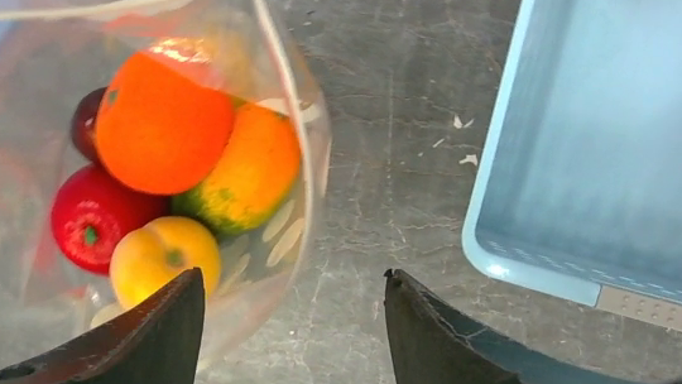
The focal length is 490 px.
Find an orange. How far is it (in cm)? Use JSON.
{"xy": [163, 126], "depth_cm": 23.9}
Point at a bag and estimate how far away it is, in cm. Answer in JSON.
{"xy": [5, 60], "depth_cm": 38.8}
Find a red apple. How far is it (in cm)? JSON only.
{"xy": [95, 209], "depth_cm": 29.6}
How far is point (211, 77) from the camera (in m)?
0.249
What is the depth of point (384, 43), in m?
0.325
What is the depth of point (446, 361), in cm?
8.8
